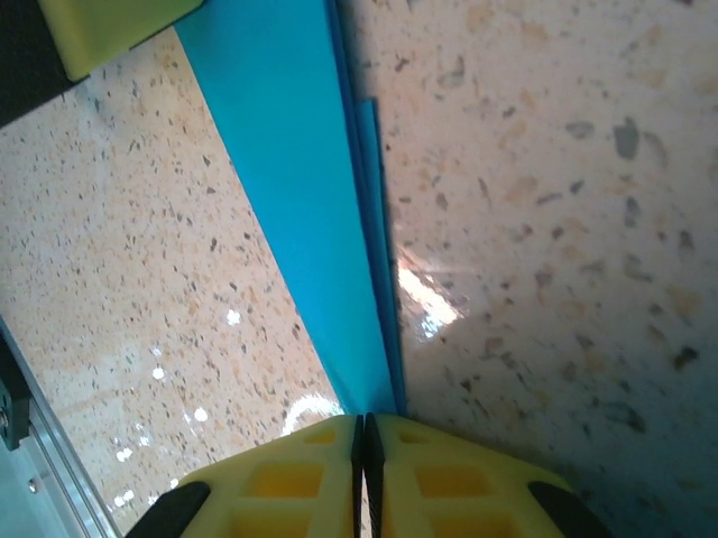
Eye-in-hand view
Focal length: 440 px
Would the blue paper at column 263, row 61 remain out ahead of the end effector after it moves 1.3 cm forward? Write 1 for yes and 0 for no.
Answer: 1
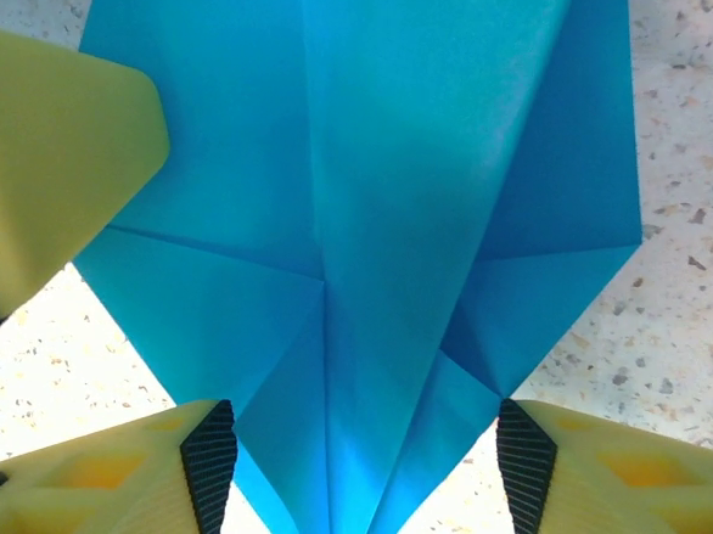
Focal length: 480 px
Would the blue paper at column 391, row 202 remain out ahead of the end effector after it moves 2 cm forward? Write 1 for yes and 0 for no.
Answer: 0
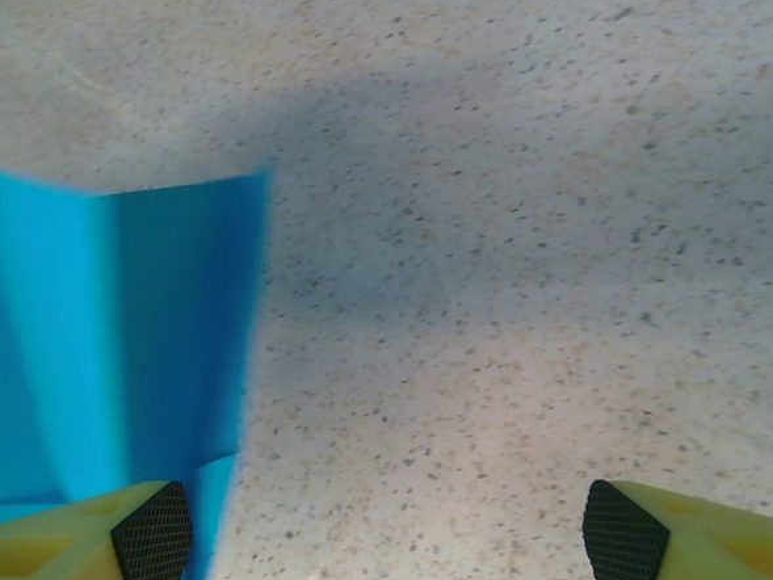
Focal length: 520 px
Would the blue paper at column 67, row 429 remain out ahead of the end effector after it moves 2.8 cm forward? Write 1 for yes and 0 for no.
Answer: 1
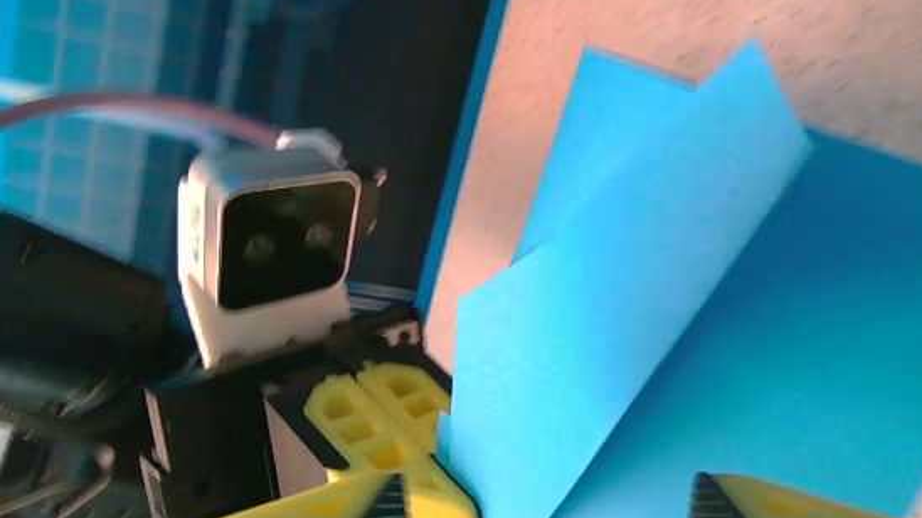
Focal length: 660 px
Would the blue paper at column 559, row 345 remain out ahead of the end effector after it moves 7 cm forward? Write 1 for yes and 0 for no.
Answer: 0
